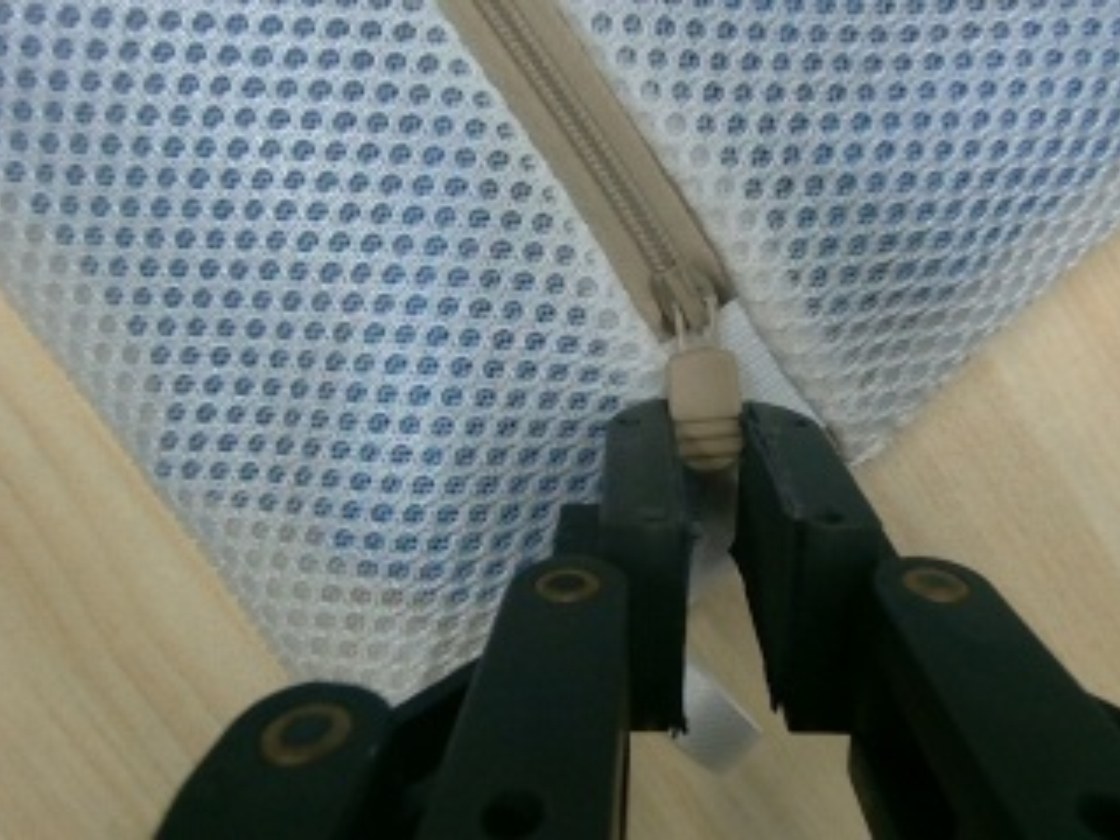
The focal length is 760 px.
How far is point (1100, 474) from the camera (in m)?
0.131
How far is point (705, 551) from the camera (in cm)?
10.6
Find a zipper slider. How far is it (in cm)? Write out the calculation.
Pixel: (705, 393)
Edge pixels: (703, 299), (703, 470)
Size in the image = 470 - 299 = 171 px
Actual size ~ 2.3 cm
Depth = focal length * actual size / size in the image = 760 * 2.3 / 171 = 10.2 cm
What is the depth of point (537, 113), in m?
0.097
